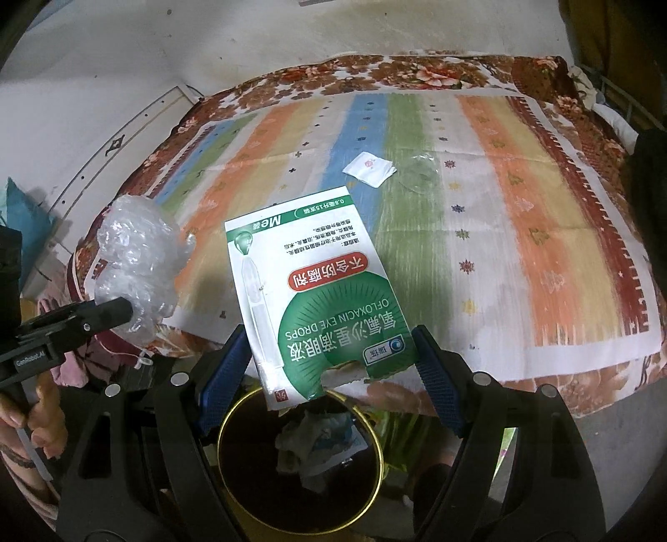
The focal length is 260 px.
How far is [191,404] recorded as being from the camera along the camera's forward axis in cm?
6.5

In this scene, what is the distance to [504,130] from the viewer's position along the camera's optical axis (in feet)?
1.577

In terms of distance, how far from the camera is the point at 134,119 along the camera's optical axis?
88.1cm

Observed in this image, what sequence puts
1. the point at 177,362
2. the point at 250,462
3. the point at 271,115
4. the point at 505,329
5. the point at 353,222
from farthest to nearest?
the point at 177,362, the point at 271,115, the point at 250,462, the point at 505,329, the point at 353,222

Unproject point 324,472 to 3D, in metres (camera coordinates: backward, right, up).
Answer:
(-0.346, -0.012, -0.372)

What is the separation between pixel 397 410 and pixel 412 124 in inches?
24.46

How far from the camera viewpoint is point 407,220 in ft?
1.255

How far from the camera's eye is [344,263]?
0.118 meters

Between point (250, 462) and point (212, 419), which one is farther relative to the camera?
point (250, 462)

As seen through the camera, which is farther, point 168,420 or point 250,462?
point 250,462

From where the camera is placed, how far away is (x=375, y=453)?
0.252m

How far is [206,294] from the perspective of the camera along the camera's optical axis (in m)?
0.384

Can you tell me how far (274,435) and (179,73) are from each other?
1.830 metres

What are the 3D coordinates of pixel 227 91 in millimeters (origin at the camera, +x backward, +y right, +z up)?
(-1120, -583, 970)

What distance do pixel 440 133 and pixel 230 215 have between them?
51.1 centimetres

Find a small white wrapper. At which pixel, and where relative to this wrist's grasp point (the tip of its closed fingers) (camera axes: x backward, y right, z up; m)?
(369, 169), offset (-0.331, 0.072, 0.216)

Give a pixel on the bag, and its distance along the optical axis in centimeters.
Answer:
(138,259), 13.1 centimeters

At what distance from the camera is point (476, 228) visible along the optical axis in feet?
1.126

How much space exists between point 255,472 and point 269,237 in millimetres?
441

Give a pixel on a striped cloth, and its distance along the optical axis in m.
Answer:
[500, 234], 0.325 m
